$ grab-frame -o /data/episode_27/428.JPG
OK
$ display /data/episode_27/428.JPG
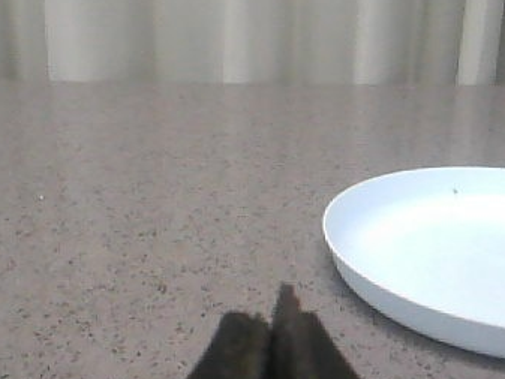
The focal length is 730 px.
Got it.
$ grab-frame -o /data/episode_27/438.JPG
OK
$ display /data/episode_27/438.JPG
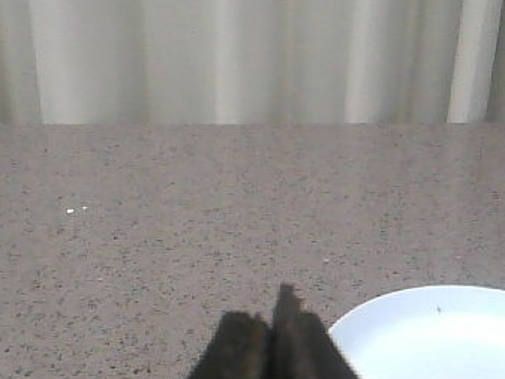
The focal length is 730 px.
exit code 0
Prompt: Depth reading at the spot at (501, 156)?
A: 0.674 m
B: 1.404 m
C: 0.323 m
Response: A

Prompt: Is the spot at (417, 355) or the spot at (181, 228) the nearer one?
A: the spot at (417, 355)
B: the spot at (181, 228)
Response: A

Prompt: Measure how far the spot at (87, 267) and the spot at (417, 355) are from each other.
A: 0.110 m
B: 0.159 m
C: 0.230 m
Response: C

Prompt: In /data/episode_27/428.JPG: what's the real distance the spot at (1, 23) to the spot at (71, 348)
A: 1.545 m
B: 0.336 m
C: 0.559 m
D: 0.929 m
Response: C

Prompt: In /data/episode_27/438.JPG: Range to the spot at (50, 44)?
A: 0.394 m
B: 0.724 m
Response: B

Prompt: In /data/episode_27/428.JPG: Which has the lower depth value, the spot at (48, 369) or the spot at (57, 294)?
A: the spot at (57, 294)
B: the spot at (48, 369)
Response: B

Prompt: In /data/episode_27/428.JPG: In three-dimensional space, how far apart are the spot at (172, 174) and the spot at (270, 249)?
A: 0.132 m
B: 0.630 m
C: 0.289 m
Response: A

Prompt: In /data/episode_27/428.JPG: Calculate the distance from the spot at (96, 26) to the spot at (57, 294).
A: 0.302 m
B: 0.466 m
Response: B

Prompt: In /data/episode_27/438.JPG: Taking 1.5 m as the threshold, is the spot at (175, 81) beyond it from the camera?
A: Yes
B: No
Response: B

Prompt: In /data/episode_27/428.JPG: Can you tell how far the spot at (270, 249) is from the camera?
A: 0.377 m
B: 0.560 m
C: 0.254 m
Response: A

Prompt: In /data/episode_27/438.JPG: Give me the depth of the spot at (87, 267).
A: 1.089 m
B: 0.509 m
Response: B

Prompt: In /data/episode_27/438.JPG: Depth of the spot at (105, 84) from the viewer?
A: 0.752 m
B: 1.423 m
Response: A

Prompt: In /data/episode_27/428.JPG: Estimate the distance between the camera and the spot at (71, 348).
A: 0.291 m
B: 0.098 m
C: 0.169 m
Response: A

